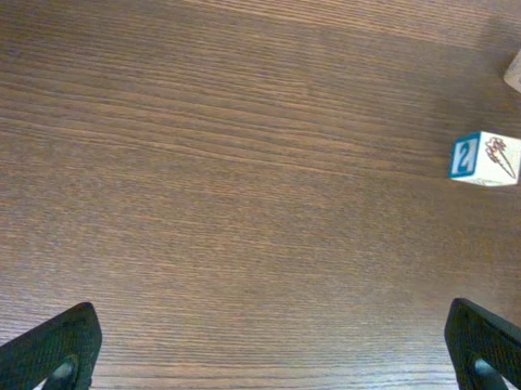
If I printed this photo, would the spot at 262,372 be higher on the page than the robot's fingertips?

No.

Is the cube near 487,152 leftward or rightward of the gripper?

Right, no doubt.

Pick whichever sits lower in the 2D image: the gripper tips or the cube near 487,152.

The gripper tips are lower in the 2D image.

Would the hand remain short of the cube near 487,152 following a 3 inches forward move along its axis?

Yes

